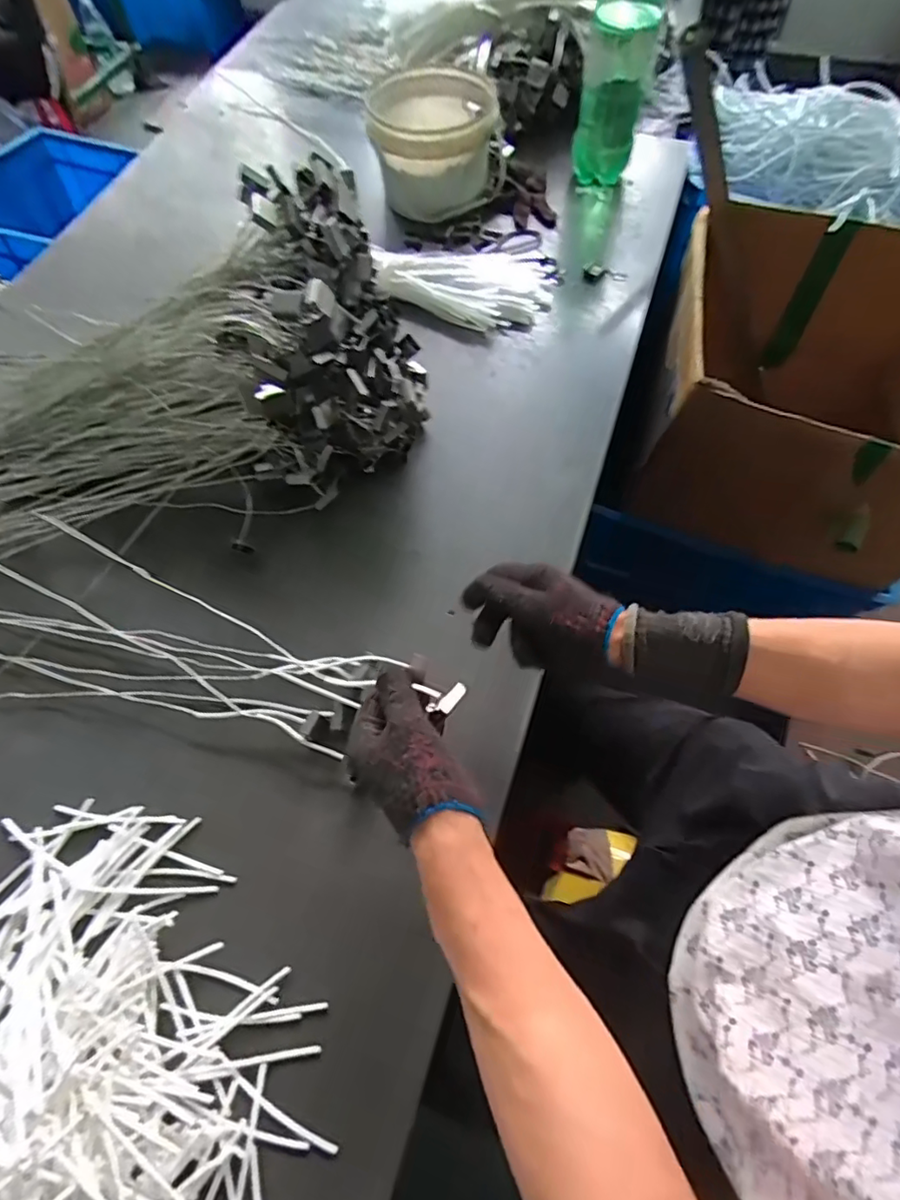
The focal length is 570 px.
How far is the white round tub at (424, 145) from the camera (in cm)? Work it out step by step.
Endpoints: (432, 67), (432, 223)
True size ≈ 26.4 cm
Size in the image = 223 − 67 = 156 px
Distance = focal length × true size / size in the image = 570 × 26.4 / 156 = 96.5 cm
